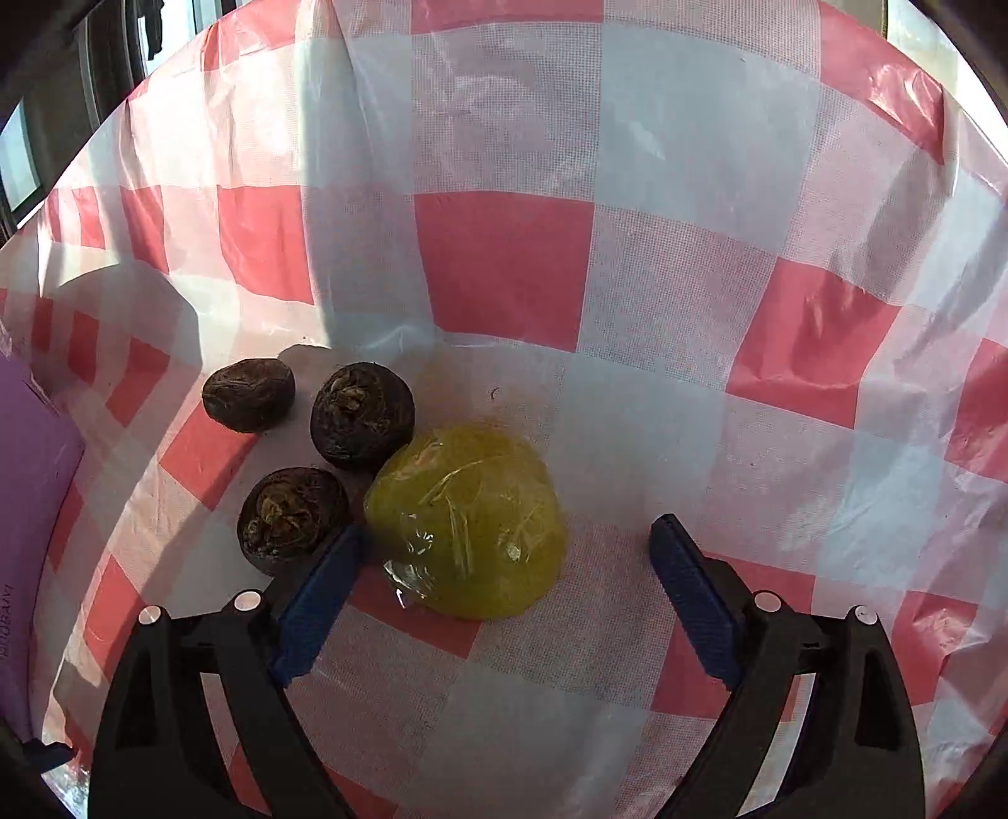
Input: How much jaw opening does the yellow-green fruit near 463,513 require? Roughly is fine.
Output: 51 millimetres
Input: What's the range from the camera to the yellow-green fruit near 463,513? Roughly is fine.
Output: 93 millimetres
